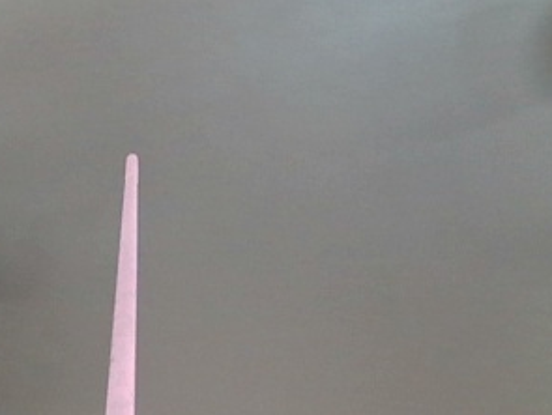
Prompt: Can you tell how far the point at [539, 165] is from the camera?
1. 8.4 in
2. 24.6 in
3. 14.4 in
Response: 2.

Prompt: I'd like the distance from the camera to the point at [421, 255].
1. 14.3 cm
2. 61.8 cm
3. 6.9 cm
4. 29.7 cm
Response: 2.

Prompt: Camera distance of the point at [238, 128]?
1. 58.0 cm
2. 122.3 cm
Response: 1.

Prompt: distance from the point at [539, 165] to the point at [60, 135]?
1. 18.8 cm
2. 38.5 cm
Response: 2.

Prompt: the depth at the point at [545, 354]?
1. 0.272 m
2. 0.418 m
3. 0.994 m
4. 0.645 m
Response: 4.

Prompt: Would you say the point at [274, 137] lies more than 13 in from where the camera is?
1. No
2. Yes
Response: 2.

